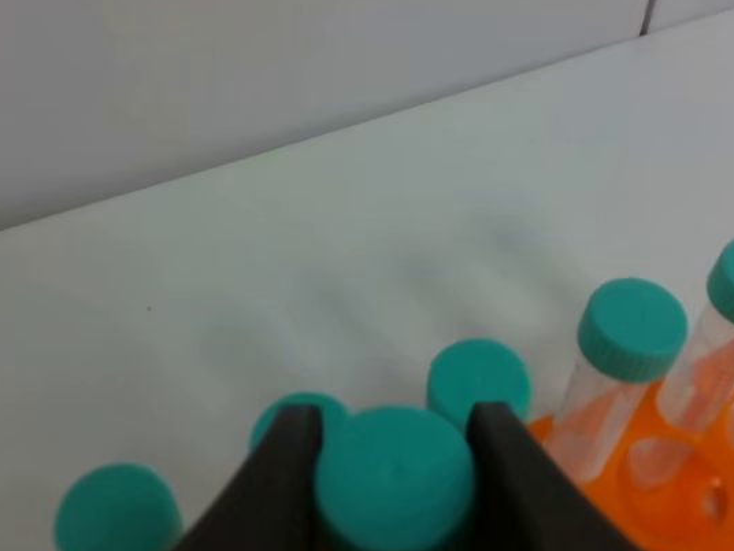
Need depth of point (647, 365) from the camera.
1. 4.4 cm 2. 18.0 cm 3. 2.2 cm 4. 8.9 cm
2. 18.0 cm
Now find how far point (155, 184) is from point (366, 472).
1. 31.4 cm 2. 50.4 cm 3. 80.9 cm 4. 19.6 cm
1. 31.4 cm
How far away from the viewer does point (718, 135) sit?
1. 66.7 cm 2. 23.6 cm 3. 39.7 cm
3. 39.7 cm
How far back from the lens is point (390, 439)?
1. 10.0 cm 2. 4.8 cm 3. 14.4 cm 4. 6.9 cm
1. 10.0 cm
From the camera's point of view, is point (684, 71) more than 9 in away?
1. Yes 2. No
1. Yes
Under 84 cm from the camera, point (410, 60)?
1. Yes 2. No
1. Yes
